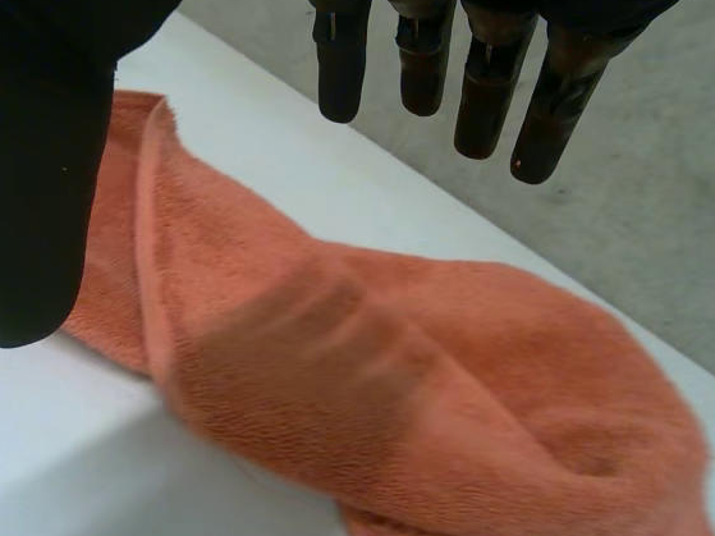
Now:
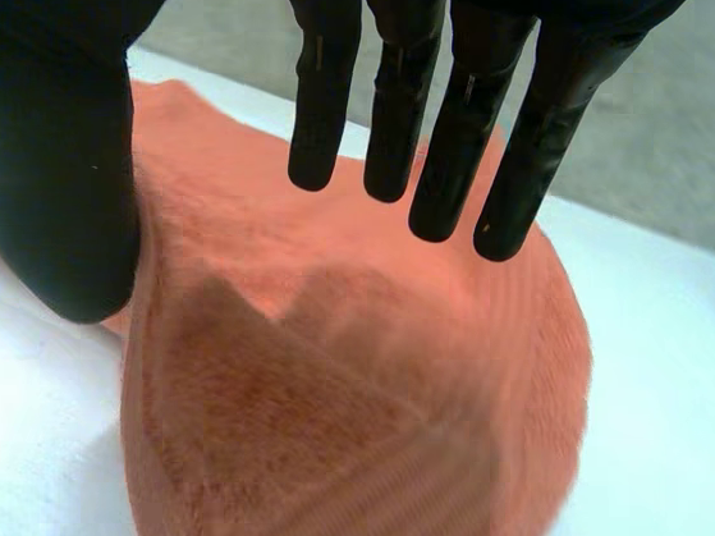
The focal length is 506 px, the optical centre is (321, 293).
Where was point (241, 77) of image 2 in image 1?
[378, 138]
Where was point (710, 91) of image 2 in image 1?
out of view
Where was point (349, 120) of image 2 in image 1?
[473, 209]
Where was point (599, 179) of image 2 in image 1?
[714, 338]
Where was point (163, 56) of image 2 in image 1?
[309, 99]
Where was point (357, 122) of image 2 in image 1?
[480, 212]
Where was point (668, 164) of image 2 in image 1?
out of view
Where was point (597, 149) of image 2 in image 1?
out of view
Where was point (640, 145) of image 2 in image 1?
out of view
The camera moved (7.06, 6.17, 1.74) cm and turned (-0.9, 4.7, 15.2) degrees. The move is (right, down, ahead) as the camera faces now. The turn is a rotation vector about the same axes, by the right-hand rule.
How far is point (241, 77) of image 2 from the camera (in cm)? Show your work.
Same point in image 1: (378, 138)
Lens distortion: small
With the camera's turn undone = (378, 138) rotated by (0.9, -4.7, -15.2) degrees = (293, 126)
Parallax in x = 293 - 241 = 52 px
Pixels from centre = 293 - 321 = -28 px
Depth = (focal length * move right - pixels from centre * move ahead) / parallax = (506 * 7.06 - (-28) * 1.74) / 52 = (3572.36 - (-48.72)) / 52 = 3621.08 / 52 = 69.6 cm
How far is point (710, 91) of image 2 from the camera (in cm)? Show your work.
Same point in image 1: out of view, so can't triangulate
Estimated depth ~ 51.1 cm
